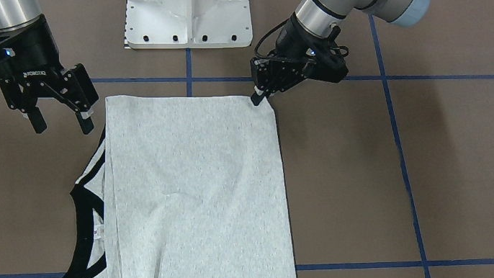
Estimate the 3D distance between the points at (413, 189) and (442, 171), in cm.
7.0
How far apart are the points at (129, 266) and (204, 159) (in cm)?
24.4
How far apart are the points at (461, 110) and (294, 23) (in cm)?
42.3
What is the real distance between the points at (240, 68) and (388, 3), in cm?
32.5
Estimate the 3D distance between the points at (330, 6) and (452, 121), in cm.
38.5
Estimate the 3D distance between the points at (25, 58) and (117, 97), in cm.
29.4
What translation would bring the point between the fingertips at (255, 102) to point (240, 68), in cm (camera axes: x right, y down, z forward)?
-2.6, -8.2, 5.6
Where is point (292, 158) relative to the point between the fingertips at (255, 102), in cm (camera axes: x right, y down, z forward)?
6.7, 11.1, -2.6
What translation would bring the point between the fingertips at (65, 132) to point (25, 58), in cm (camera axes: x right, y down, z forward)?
-1.7, -8.1, -11.4
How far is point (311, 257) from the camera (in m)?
0.855
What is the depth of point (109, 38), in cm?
103.3
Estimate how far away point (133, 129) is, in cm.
92.7
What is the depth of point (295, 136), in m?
0.958
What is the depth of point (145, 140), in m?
0.924
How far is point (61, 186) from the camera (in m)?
0.888
